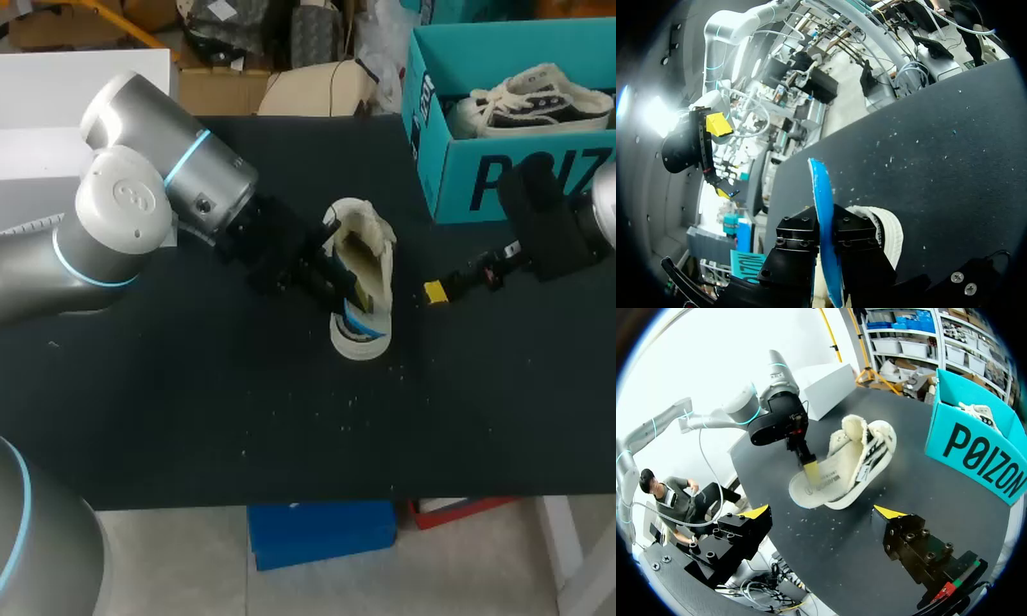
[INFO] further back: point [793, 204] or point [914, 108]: point [793, 204]
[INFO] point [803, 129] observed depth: 228 cm
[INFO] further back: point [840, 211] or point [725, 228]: point [725, 228]
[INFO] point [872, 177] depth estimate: 19 cm
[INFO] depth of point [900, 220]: 13 cm
